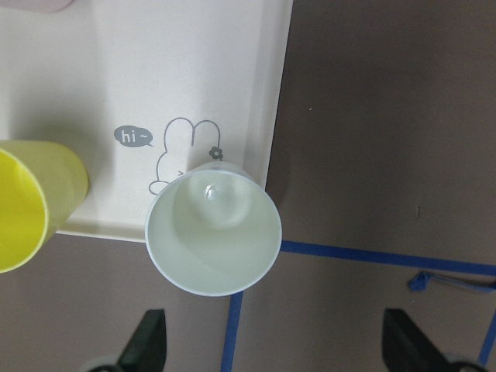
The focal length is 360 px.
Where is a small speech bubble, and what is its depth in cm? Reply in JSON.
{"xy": [132, 136], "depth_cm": 27.0}
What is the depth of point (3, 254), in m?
0.216
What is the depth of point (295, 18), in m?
0.256
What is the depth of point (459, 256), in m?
0.309
